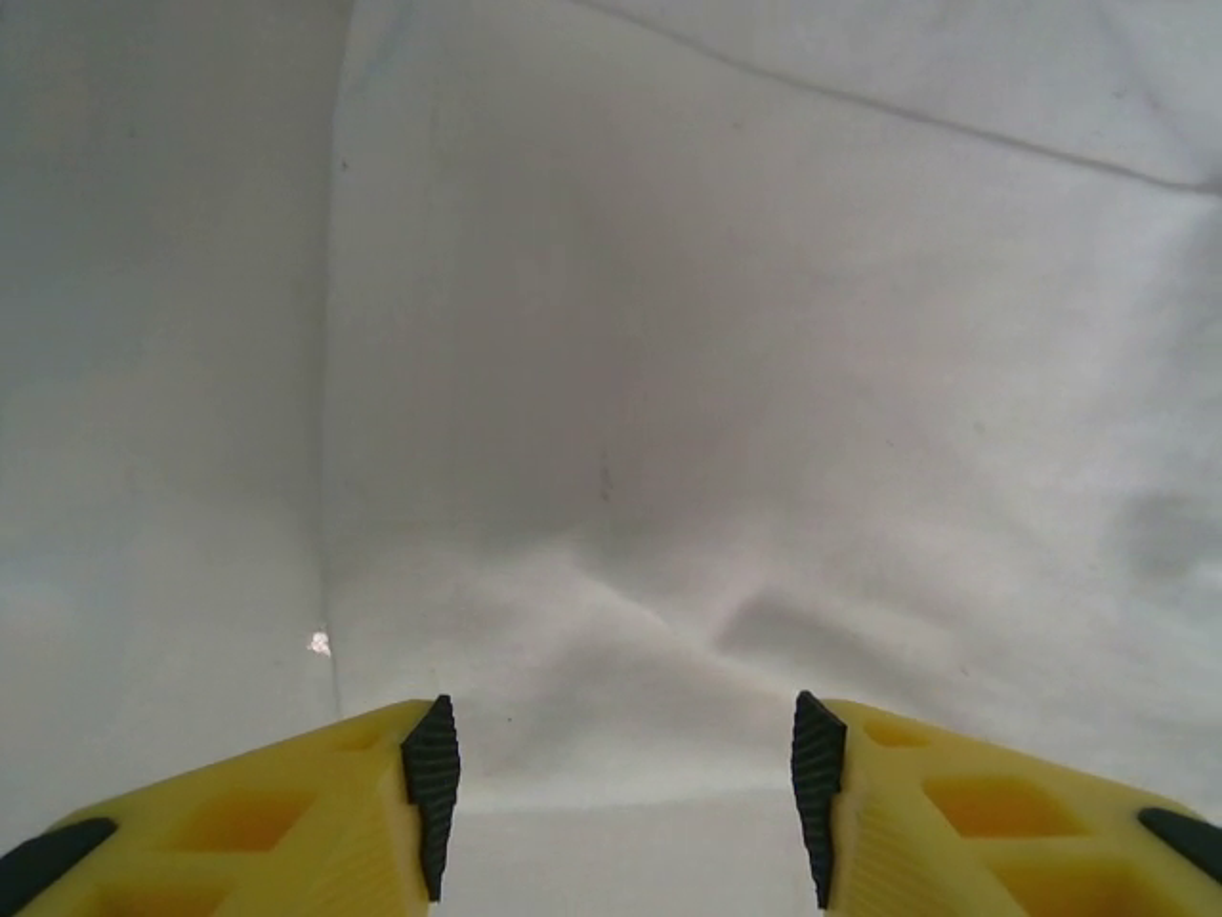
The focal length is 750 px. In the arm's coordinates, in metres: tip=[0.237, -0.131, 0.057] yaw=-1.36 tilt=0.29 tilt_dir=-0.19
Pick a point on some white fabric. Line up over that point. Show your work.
White fabric: at (766, 354)
Where the gripper would land: (596, 611)
Gap right in the picture ≈ 0.030 m
Gap up in the picture ≈ 0.045 m
Picture right, in the arm's axes = (cos(yaw), sin(yaw)) = (cos(-1.36), sin(-1.36)) = (0.209, -0.978)
Picture up, in the arm's axes = (-sin(yaw), cos(yaw)) = (0.978, 0.209)
Move = gap right * picture right + gap up * picture up = 0.030 * (0.209, -0.978) + 0.045 * (0.978, 0.209) = (0.050, -0.020) m
Target = tip + move = (0.237, -0.131) + (0.050, -0.020) = (0.287, -0.151) m
Distance to move = sqrt(0.050^2 + (-0.020)^2) = 0.054 m
Lined up already (within 0.02 m)? 0.054 >= 0.02, so no
